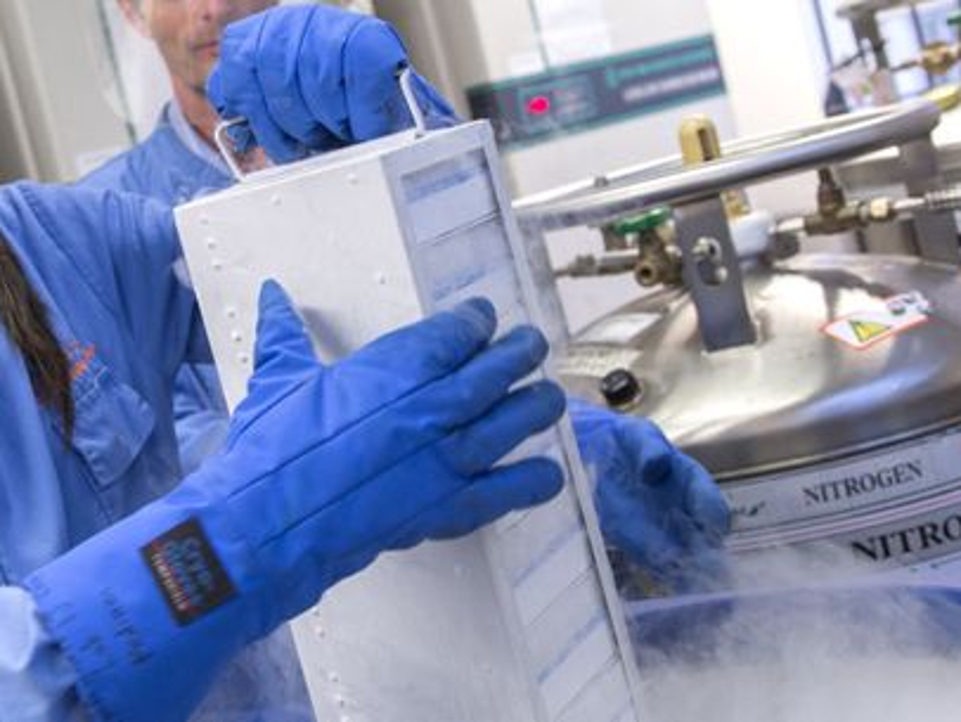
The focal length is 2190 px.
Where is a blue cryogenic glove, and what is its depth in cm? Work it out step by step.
Pixel: (654, 503)
Edges: (583, 401), (708, 588)
Span in pixels = sqrt((708 - 583)^2 + (588 - 401)^2) = 225 px
Real span: about 16.7 cm
Distance from the camera = focal length * real span / span in pixels = 2190 * 16.7 / 225 = 162.5 cm
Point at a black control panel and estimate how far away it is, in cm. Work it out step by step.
Pixel: (597, 91)
Edges: (474, 117), (718, 65)
Span in pixels = sqrt((718 - 474)^2 + (117 - 65)^2) = 249 px
Real span: about 36.9 cm
Distance from the camera = focal length * real span / span in pixels = 2190 * 36.9 / 249 = 324.5 cm
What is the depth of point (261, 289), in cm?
128.0
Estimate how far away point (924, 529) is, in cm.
169.0
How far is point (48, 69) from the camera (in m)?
2.697
